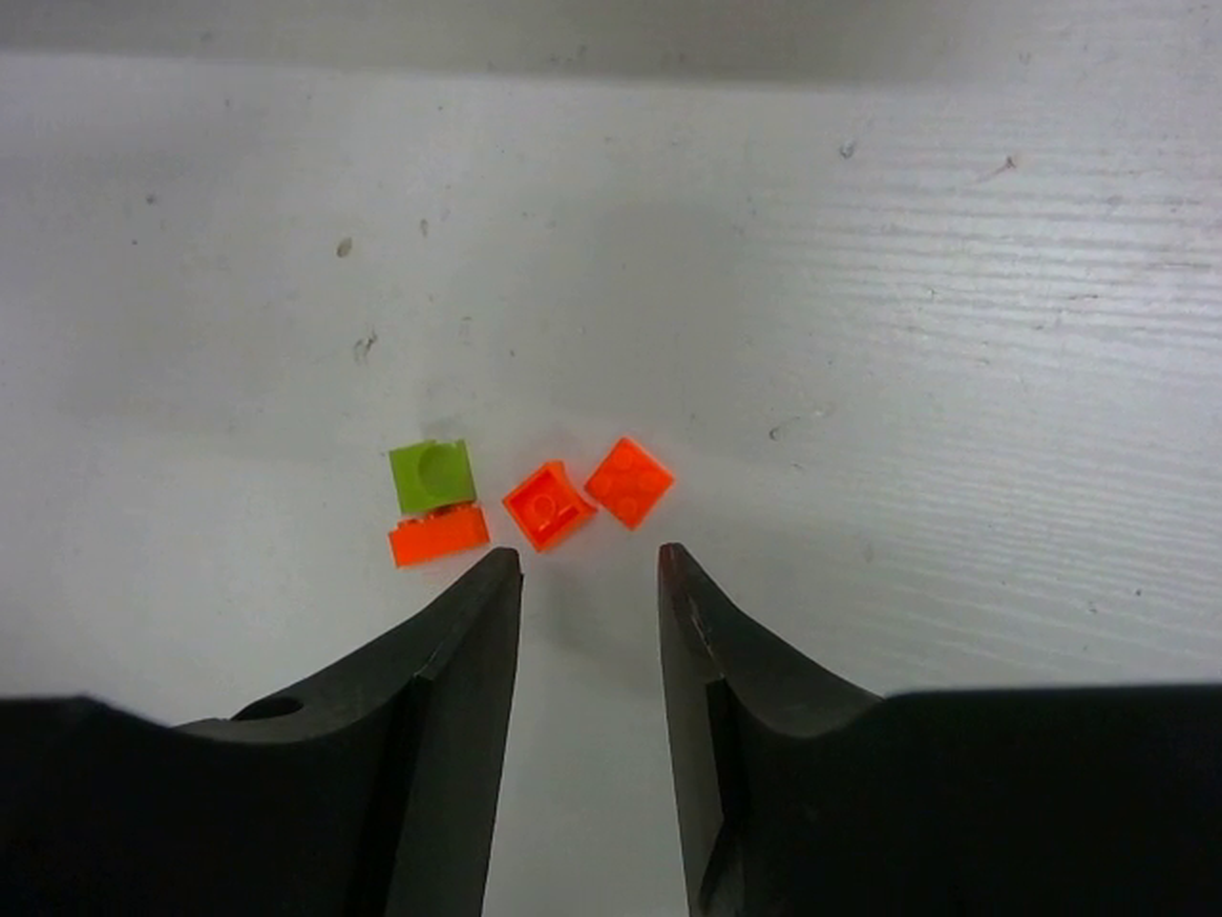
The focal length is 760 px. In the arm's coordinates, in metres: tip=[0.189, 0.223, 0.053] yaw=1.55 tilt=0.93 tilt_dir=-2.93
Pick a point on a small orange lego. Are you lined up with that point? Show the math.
Small orange lego: at (631, 482)
Spot straight below the gripper: (635, 547)
Gap right in the picture: about 0.001 m
Gap up in the picture: about 0.015 m
Picture right, in the arm's axes = (cos(yaw), sin(yaw)) = (cos(1.55), sin(1.55)) = (0.021, 1.000)
Picture up, in the arm's axes = (-sin(yaw), cos(yaw)) = (-1.000, 0.021)
Move = gap right * picture right + gap up * picture up = 0.001 * (0.021, 1.000) + 0.015 * (-1.000, 0.021) = (-0.015, 0.001) m
New position = tip + move = (0.189, 0.223) + (-0.015, 0.001) = (0.174, 0.224) m
Distance to move = sqrt((-0.015)^2 + 0.001^2) = 0.015 m
Lined up (within 0.02 m)? 0.015 < 0.02, so yes
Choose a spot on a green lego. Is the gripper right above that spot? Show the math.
Green lego: at (430, 469)
Spot straight below the gripper: (635, 547)
Gap right in the picture: about -0.047 m
Gap up in the picture: about 0.019 m
Picture right, in the arm's axes = (cos(yaw), sin(yaw)) = (cos(1.55), sin(1.55)) = (0.021, 1.000)
Picture up, in the arm's axes = (-sin(yaw), cos(yaw)) = (-1.000, 0.021)
Move = gap right * picture right + gap up * picture up = -0.047 * (0.021, 1.000) + 0.019 * (-1.000, 0.021) = (-0.020, -0.047) m
New position = tip + move = (0.189, 0.223) + (-0.020, -0.047) = (0.169, 0.176) m
Distance to move = sqrt((-0.020)^2 + (-0.047)^2) = 0.051 m
Lined up (within 0.02 m)? 0.051 >= 0.02, so no
